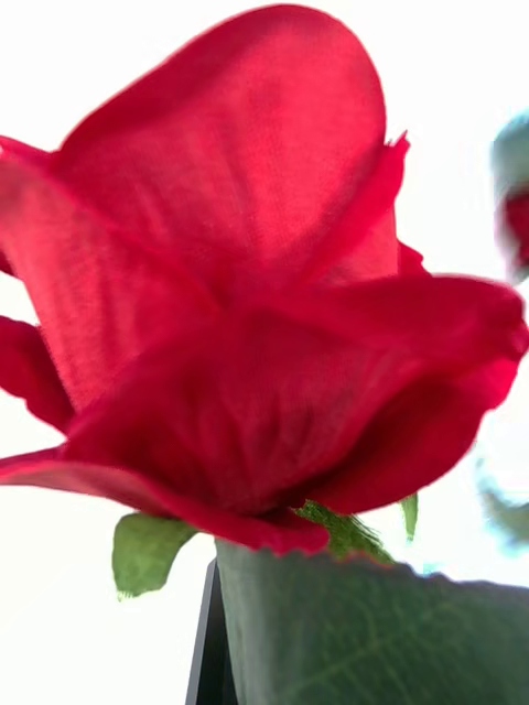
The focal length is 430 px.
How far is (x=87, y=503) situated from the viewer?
21.2 cm

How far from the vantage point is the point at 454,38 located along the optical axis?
0.333 metres

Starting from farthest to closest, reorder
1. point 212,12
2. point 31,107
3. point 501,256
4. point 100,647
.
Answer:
point 501,256 → point 212,12 → point 31,107 → point 100,647

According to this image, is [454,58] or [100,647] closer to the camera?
[100,647]

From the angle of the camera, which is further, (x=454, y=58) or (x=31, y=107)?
(x=454, y=58)

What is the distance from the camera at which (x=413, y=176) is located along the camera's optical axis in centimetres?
30.1

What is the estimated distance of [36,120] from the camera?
234 millimetres

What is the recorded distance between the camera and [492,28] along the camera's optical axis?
34.6 cm

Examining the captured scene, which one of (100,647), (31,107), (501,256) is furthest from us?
(501,256)

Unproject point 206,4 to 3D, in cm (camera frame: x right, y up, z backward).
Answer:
(-3.6, 22.4, -27.4)

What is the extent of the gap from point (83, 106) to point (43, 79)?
0.97 inches

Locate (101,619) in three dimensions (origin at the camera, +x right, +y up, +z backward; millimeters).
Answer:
(-77, -129, -206)

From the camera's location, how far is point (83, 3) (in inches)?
9.88

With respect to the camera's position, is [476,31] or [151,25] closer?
[151,25]

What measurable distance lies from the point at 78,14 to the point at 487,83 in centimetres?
29.7

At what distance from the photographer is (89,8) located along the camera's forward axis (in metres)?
0.252

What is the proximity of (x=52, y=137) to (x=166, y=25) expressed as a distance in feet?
0.346

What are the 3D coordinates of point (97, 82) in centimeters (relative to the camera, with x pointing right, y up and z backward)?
(-9.5, 15.6, -24.6)

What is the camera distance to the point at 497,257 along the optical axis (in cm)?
31.1

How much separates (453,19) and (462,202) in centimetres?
15.6

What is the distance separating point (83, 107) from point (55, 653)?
283 mm

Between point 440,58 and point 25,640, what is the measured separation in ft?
1.480

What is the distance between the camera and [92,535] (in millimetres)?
211
